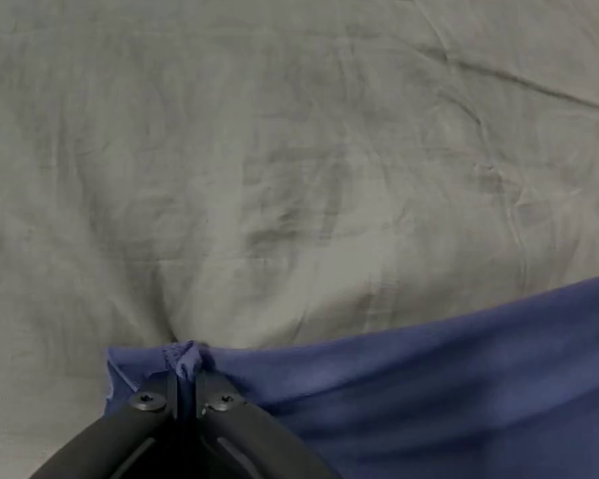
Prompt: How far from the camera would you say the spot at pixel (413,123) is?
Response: 138 mm

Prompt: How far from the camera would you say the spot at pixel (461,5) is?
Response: 175 mm

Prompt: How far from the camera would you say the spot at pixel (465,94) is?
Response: 152 mm

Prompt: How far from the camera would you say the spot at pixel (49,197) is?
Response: 94 mm

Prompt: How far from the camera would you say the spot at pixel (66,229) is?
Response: 96 mm

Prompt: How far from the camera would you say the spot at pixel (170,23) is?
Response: 119 mm

